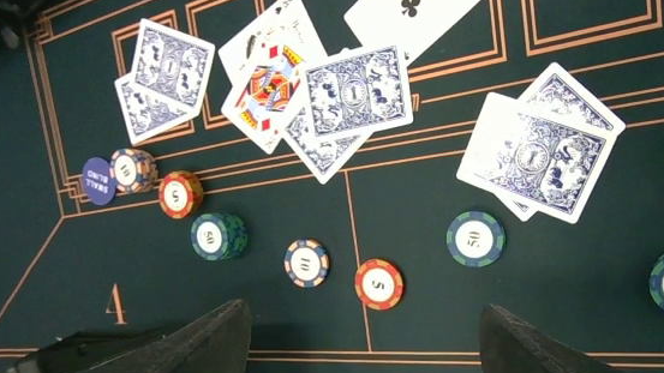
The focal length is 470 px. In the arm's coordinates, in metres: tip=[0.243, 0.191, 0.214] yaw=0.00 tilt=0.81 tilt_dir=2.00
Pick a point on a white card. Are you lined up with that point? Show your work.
White card: at (412, 4)
Where the gripper would land if lowered straight down: (481, 241)
Gap right in the image ≈ -0.057 m
Gap up in the image ≈ 0.167 m
Image right, in the arm's axes = (cos(yaw), sin(yaw)) = (cos(0.00), sin(0.00)) = (1.000, 0.000)
Image up, in the arm's axes = (-sin(yaw), cos(yaw)) = (0.000, 1.000)
Move = gap right · image right + gap up · image up = -0.057 · (1.000, 0.000) + 0.167 · (0.000, 1.000) = (-0.057, 0.167) m
Goal = tip + move = (0.243, 0.191) + (-0.057, 0.167) = (0.186, 0.358) m
Distance to move = √((-0.057)² + 0.167²) = 0.176 m
Lined up (within 0.02 m)? 0.176 ≥ 0.02, so no
